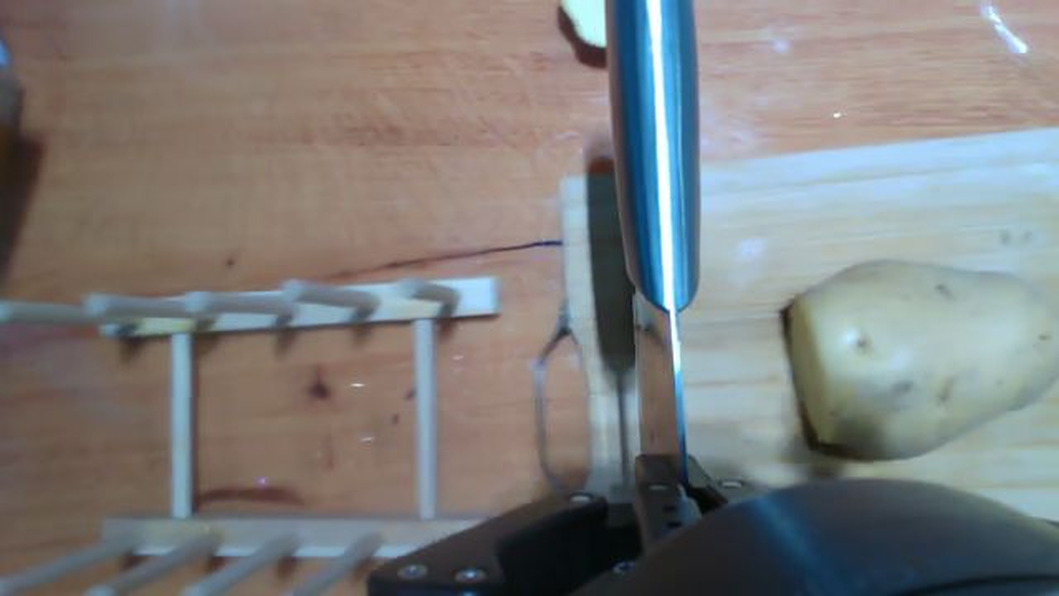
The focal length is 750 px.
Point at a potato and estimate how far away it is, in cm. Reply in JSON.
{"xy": [924, 340], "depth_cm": 30.4}
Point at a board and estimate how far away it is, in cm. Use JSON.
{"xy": [947, 201], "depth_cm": 36.7}
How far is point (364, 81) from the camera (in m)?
0.416
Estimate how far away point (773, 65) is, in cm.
39.6
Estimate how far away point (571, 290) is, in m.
0.381
